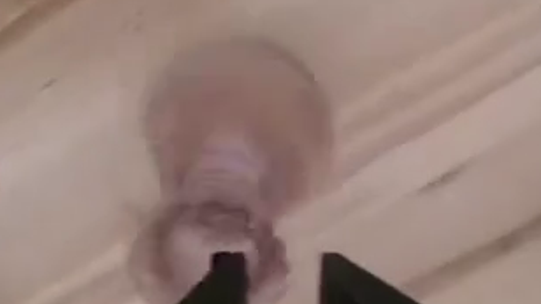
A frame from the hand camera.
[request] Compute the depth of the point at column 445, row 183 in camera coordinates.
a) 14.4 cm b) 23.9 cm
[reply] b
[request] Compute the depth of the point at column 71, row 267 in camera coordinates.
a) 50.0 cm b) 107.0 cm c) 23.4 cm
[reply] c
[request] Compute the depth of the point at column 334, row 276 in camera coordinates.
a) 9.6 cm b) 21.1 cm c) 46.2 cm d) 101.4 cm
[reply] a
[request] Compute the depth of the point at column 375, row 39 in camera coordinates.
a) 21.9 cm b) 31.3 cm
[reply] a
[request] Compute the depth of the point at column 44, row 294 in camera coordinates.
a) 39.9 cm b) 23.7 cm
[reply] b
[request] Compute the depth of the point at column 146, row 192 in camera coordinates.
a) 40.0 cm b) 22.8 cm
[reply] b
